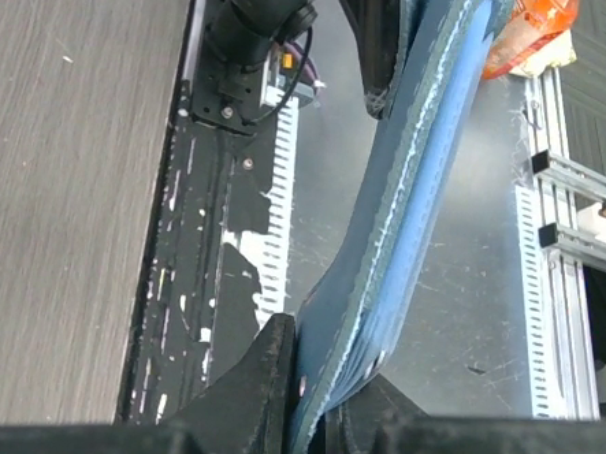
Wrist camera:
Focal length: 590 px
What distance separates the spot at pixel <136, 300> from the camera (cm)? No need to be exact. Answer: I'd say 49 cm.
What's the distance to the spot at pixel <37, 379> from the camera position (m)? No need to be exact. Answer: It's roughly 0.43 m from the lens.
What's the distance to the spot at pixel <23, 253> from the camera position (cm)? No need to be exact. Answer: The camera is 46 cm from the spot at pixel <23, 253>.
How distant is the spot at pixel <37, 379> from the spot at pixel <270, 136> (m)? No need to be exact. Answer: Around 0.32 m.
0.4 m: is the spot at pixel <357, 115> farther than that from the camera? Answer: yes
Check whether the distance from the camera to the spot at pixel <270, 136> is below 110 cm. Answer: yes
